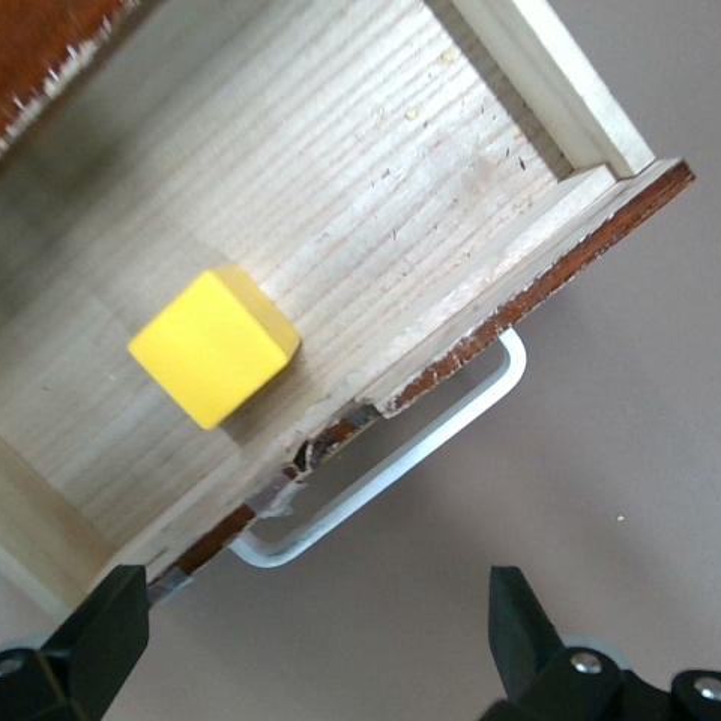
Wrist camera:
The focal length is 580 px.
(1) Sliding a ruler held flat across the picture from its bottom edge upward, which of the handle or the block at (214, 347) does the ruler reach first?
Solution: the handle
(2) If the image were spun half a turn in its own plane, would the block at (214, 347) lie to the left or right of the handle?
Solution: right
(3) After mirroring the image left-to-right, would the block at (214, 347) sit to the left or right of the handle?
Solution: right
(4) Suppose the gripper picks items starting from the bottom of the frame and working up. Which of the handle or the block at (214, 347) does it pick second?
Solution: the block
